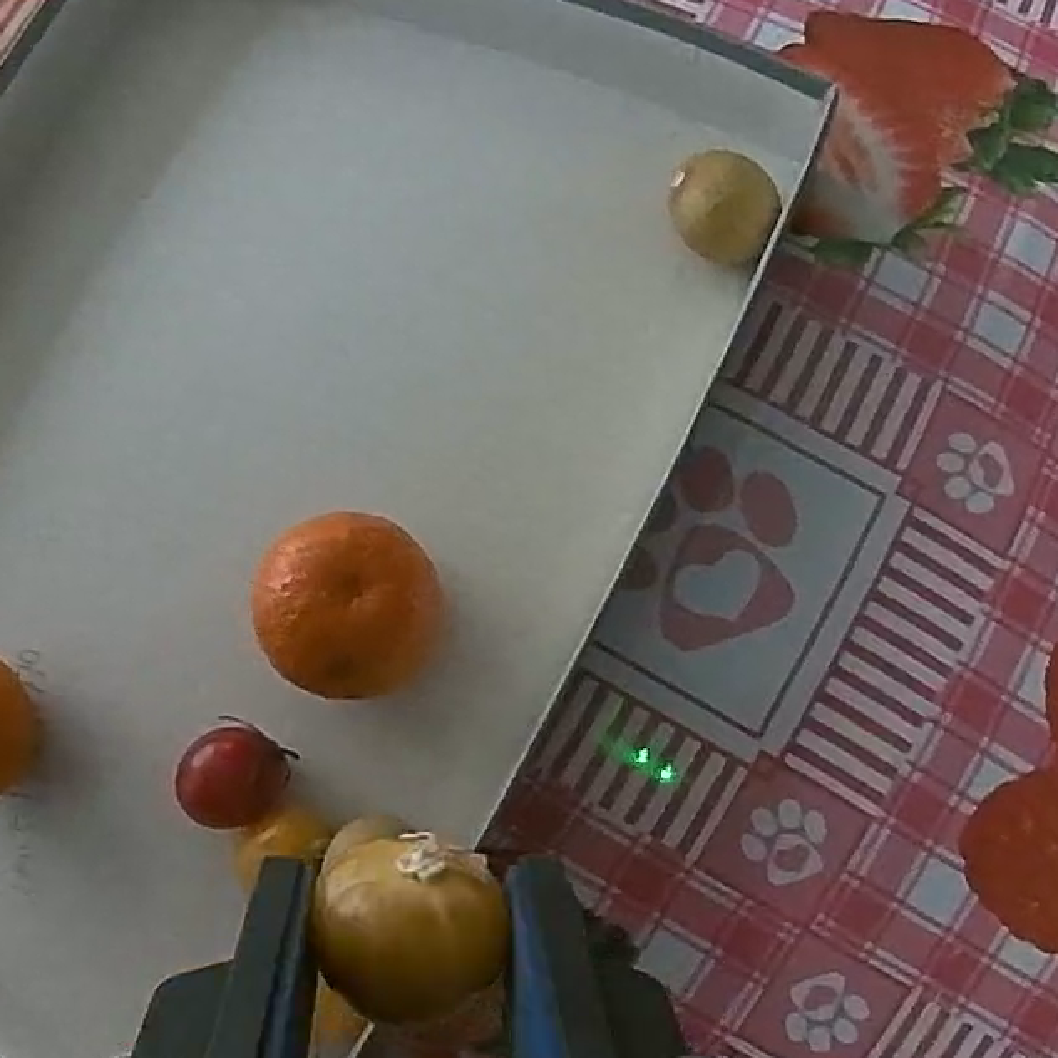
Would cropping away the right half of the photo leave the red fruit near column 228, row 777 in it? yes
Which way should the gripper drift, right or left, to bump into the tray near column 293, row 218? left
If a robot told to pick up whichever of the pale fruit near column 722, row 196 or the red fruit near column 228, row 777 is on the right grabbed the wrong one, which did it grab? the red fruit
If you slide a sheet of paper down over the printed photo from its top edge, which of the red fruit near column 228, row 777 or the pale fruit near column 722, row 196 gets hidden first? the pale fruit
